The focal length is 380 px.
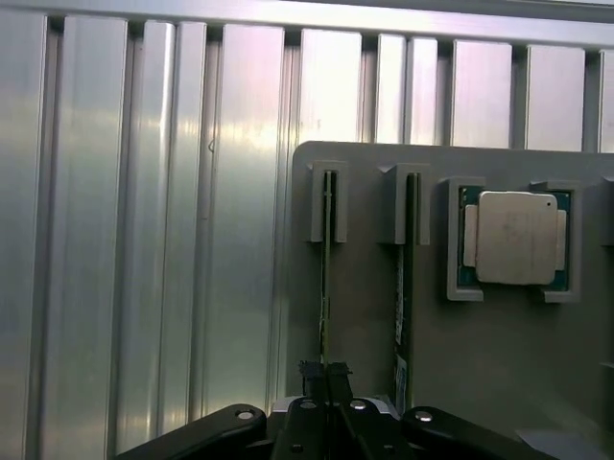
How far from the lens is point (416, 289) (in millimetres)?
184

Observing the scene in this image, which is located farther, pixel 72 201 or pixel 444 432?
pixel 72 201

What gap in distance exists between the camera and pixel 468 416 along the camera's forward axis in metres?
0.18

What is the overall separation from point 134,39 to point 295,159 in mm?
105

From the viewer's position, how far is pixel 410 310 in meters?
0.16

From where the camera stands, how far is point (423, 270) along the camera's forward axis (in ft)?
0.60

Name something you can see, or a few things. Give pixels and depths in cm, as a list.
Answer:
- ram (326,248): 16.3 cm
- gray holder (499,363): 18.6 cm

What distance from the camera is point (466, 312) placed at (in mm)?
185

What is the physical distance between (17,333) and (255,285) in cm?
12.0

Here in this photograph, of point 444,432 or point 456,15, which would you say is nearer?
point 444,432

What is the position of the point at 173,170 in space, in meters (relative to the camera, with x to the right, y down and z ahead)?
(-0.067, -0.032, 0.190)

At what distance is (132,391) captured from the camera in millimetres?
187

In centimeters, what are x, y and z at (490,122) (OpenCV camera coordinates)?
(9.6, -5.9, 19.5)

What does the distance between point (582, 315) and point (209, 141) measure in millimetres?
209

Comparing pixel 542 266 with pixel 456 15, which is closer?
pixel 542 266

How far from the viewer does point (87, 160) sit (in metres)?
0.19

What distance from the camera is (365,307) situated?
183 mm

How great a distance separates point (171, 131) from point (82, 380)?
132 mm
